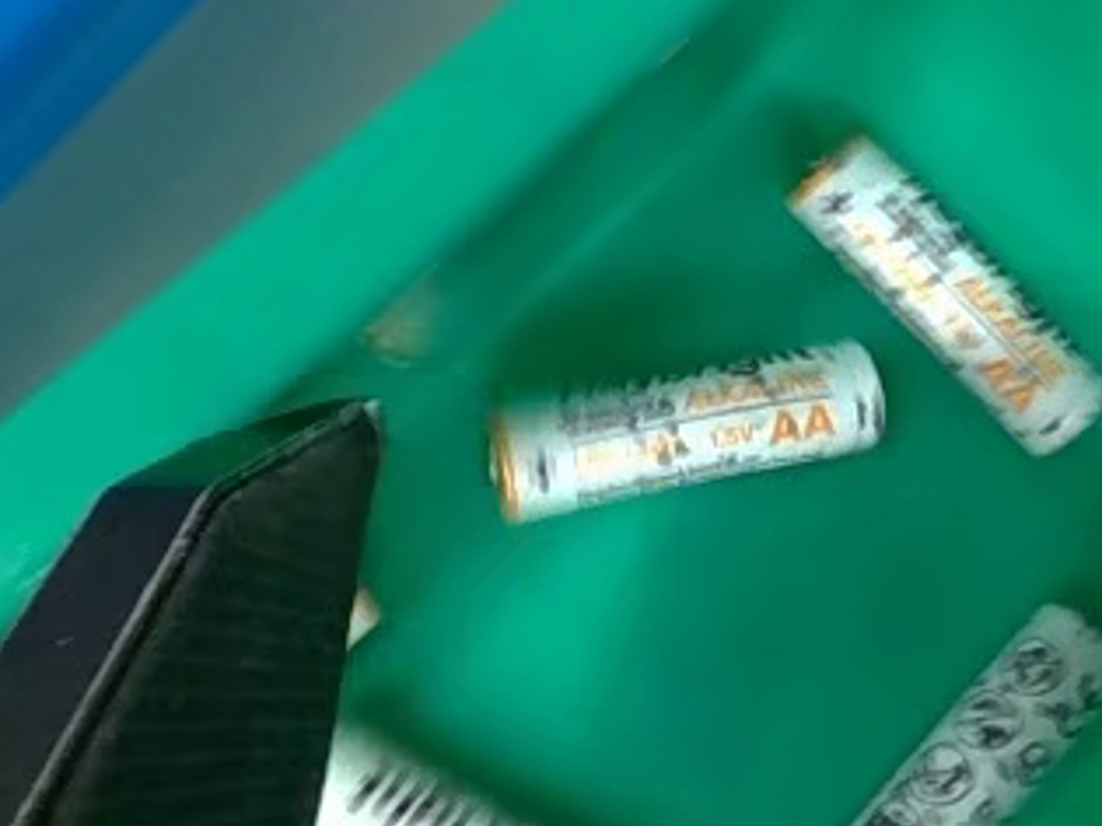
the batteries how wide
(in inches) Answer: about 0.6 in
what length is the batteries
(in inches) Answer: about 2.2 in
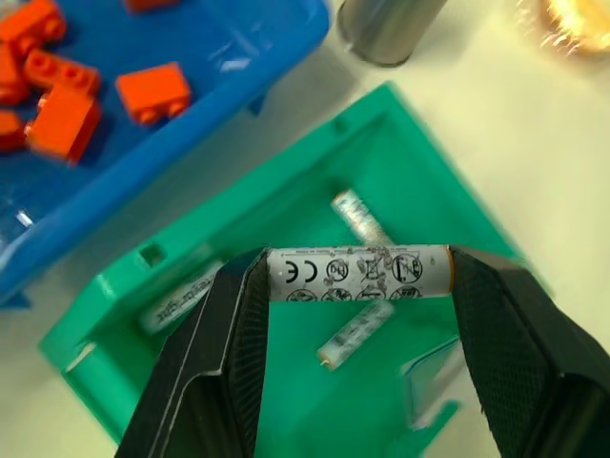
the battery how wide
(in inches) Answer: about 0.5 in
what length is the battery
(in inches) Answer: about 1.9 in
